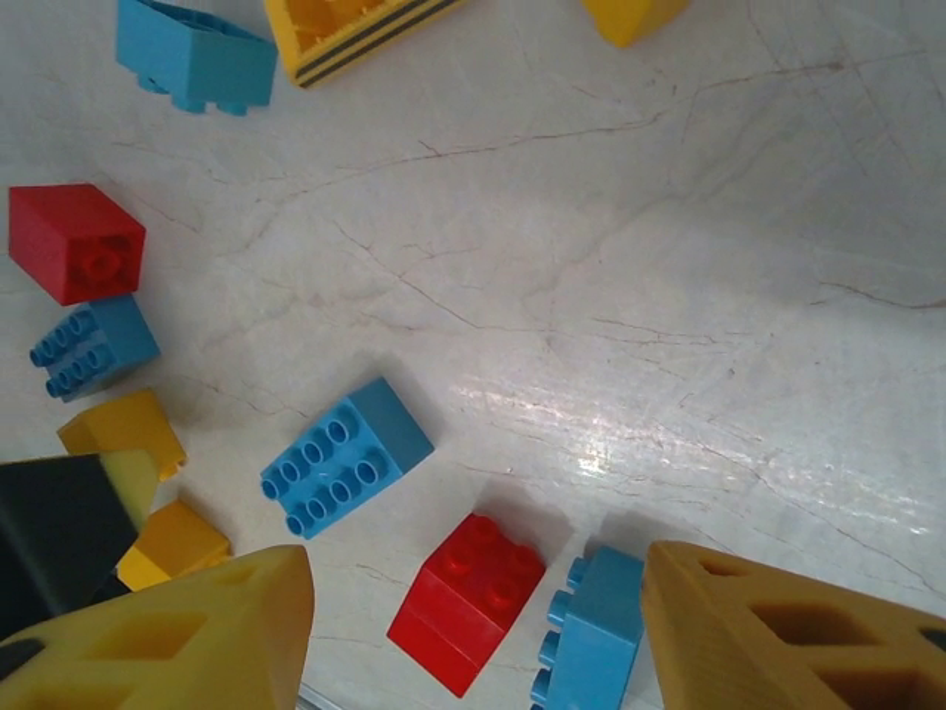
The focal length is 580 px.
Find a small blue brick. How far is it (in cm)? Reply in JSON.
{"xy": [586, 657], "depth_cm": 15.3}
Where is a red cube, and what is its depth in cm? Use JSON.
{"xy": [77, 243], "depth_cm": 22.1}
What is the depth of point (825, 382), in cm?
13.5
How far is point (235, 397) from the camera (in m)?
0.244
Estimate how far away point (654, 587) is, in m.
0.089
